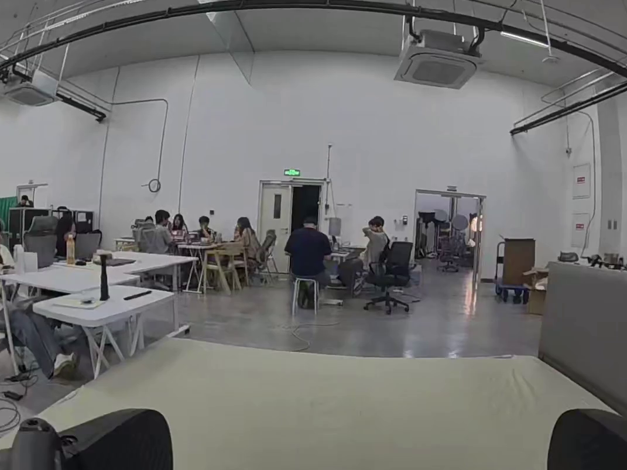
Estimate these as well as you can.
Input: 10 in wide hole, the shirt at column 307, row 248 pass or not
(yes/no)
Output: no
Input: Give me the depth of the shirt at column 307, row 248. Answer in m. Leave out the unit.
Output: 4.028
